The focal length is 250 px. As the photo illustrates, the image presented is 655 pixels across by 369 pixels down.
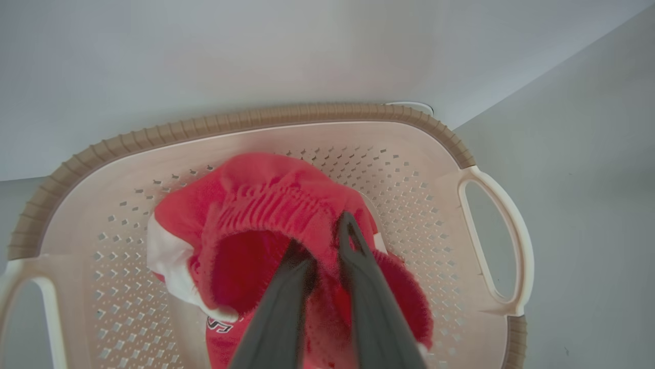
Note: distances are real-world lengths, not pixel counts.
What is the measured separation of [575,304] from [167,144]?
57.1 centimetres

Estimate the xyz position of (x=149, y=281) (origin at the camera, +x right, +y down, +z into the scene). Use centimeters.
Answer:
(-16.4, 9.5, 22.3)

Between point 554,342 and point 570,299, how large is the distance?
0.229 feet

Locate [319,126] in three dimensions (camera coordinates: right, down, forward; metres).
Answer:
(-0.006, -0.038, 0.185)

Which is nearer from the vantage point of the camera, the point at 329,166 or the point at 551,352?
the point at 329,166

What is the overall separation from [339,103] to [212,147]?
0.309 ft

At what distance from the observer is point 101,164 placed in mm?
152

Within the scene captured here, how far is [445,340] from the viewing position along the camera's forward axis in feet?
0.662

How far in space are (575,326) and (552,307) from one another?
5.1 cm

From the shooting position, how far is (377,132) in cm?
19.5

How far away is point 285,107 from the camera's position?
17.0 centimetres

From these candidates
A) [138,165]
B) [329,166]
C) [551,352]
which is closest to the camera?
[138,165]

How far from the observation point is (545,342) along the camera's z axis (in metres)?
0.342

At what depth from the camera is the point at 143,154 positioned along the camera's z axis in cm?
16.0

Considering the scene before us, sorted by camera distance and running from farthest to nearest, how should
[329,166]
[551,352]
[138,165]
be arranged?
1. [551,352]
2. [329,166]
3. [138,165]

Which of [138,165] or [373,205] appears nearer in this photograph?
[138,165]

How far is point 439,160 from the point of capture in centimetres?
19.2

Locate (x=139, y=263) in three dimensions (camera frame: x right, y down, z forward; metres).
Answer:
(-0.166, 0.076, 0.215)

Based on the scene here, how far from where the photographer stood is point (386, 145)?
0.675 feet

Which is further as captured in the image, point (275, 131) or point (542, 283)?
point (542, 283)

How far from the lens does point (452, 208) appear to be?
0.643 ft

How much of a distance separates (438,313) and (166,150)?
25.4 cm

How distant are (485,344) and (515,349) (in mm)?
22
